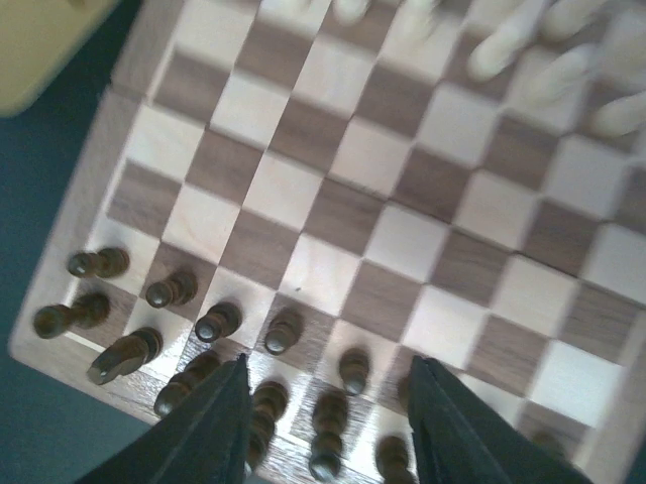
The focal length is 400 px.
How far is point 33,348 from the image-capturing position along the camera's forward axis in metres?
0.193

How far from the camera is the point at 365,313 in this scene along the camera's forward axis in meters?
0.181

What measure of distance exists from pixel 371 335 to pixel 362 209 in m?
0.058

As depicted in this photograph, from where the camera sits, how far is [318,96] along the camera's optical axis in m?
0.183

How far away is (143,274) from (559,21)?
0.220 m

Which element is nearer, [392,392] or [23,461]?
[392,392]

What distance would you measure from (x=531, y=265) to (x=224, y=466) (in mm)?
153

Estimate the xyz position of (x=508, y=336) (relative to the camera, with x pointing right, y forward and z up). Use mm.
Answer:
(85, 176, -42)

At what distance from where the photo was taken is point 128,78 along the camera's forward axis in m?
0.189

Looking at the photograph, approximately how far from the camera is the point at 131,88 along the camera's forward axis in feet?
0.621

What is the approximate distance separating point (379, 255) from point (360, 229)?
15 mm

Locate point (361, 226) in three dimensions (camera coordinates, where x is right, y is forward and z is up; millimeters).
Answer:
(20, 181, 8)

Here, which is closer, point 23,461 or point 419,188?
point 419,188

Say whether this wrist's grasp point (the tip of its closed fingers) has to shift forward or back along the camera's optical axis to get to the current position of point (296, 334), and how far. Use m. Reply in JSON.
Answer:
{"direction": "forward", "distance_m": 0.086}

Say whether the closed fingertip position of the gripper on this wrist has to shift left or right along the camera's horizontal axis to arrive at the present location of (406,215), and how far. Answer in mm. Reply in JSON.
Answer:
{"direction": "right", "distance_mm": 37}

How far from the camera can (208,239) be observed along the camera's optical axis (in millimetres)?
186

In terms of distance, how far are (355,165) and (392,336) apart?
8.0 cm

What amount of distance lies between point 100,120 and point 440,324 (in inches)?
7.42

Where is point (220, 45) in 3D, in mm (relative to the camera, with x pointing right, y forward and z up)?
(-47, 186, 94)

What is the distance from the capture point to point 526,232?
175 millimetres

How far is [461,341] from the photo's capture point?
0.177 metres

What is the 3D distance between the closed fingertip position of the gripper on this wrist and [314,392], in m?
0.095

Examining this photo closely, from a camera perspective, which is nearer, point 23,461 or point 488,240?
point 488,240

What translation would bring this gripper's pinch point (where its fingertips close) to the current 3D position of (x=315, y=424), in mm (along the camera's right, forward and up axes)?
(-4, 77, -46)

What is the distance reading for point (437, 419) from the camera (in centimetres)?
7.5
